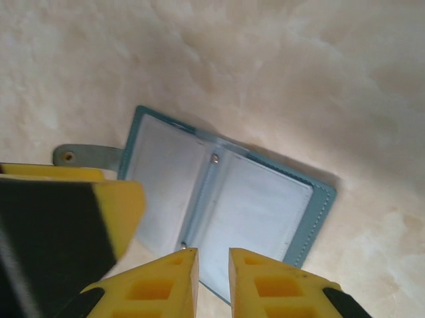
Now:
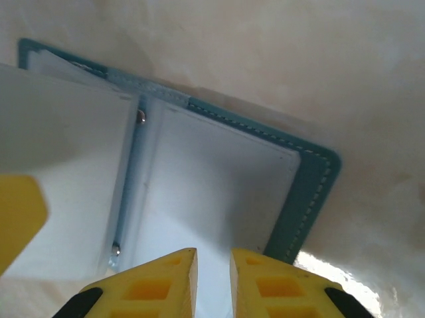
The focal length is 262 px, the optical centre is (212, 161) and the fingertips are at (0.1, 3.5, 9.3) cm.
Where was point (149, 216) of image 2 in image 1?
[214, 222]
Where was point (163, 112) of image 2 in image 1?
[231, 159]
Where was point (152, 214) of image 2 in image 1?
[217, 221]
